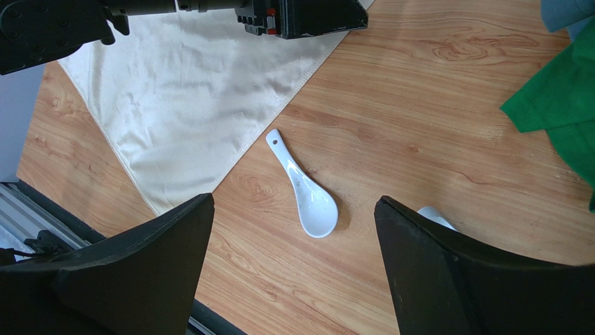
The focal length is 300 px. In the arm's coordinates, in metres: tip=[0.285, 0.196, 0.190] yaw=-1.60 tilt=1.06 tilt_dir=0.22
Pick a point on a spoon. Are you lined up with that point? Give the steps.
Spoon: pixel (305, 190)
Going straight down, the gripper lands at: (363, 202)
Offset right in the image ≈ -0.060 m
Offset up in the image ≈ 0.014 m
Image right, in the arm's axes = (cos(yaw), sin(yaw)) = (cos(-1.60), sin(-1.60)) = (-0.029, -1.000)
Image up, in the arm's axes = (-sin(yaw), cos(yaw)) = (1.000, -0.029)
Move = offset right × image right + offset up × image up = -0.060 × (-0.029, -1.000) + 0.014 × (1.000, -0.029) = (0.016, 0.060) m
New position = tip + move = (0.285, 0.196) + (0.016, 0.060) = (0.301, 0.256) m
Distance to move = √(0.016² + 0.060²) = 0.062 m
Lined up (within 0.02 m)? 0.062 ≥ 0.02, so no
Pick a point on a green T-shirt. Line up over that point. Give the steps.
Green T-shirt: pixel (558, 105)
Going straight down, the gripper lands at: (363, 202)
Offset right in the image ≈ 0.160 m
Offset up in the image ≈ 0.074 m
Image right, in the arm's axes = (cos(yaw), sin(yaw)) = (cos(-1.60), sin(-1.60)) = (-0.029, -1.000)
Image up, in the arm's axes = (-sin(yaw), cos(yaw)) = (1.000, -0.029)
Move = offset right × image right + offset up × image up = 0.160 × (-0.029, -1.000) + 0.074 × (1.000, -0.029) = (0.069, -0.162) m
New position = tip + move = (0.285, 0.196) + (0.069, -0.162) = (0.354, 0.034) m
Distance to move = √(0.069² + (-0.162)²) = 0.176 m
Lined up already (within 0.02 m)? 0.176 ≥ 0.02, so no
